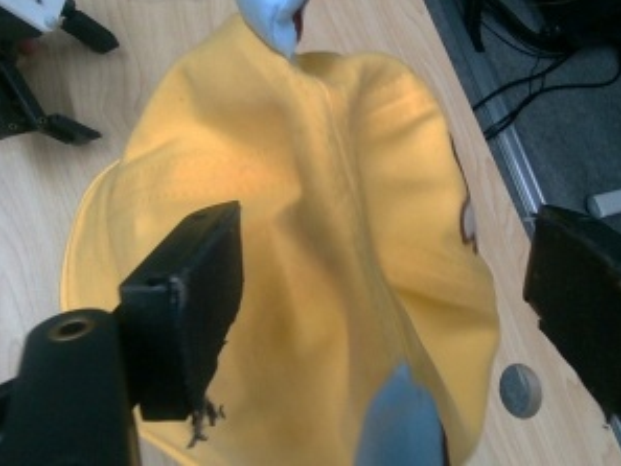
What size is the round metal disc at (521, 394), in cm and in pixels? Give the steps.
Actual size ≈ 5.0 cm
Opposite edges: (521, 364), (521, 418)
Size in the image = 418 − 364 = 54 px
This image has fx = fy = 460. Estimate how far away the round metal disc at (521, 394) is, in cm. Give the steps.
Distance from the camera = focal length × actual size / size in the image = 460 × 5.0 / 54 = 42.6 cm
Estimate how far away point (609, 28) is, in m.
1.58
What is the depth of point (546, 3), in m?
1.31
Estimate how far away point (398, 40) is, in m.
0.53
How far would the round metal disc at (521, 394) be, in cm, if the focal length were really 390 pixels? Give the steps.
Distance from the camera = focal length × actual size / size in the image = 390 × 5.0 / 54 = 36.1 cm
